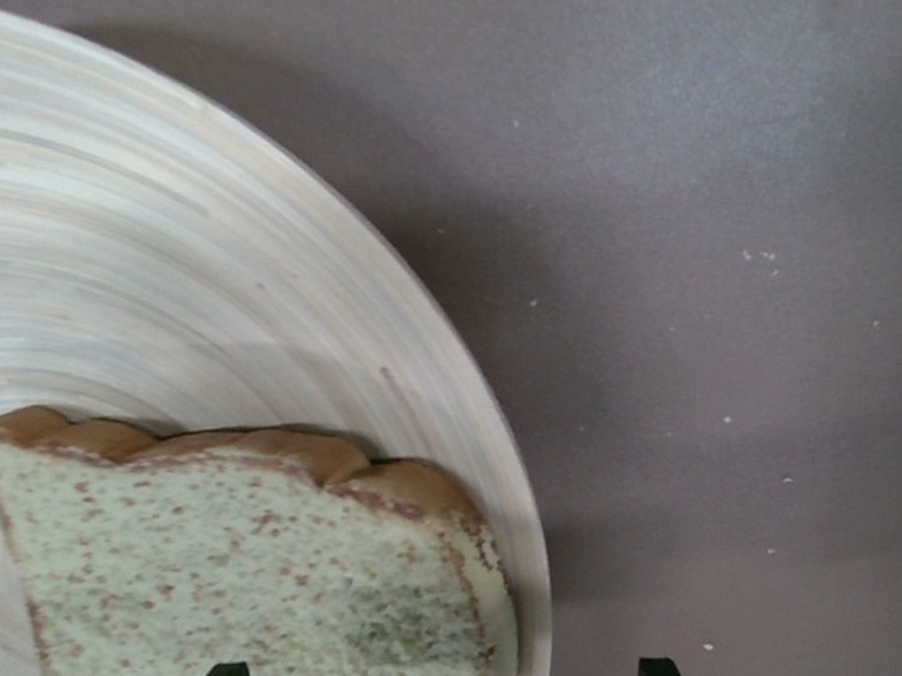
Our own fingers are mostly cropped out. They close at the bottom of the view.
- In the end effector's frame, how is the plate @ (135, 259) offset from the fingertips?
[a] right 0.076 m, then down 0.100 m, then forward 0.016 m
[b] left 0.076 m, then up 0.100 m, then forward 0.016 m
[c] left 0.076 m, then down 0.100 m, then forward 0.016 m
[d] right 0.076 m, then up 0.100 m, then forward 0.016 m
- [b]
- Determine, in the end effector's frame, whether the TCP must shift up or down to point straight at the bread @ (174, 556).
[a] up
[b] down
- [a]
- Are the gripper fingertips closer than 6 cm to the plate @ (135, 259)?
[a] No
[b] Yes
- [a]
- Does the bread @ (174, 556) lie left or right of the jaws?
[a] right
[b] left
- [b]
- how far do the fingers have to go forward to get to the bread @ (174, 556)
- 0.023 m
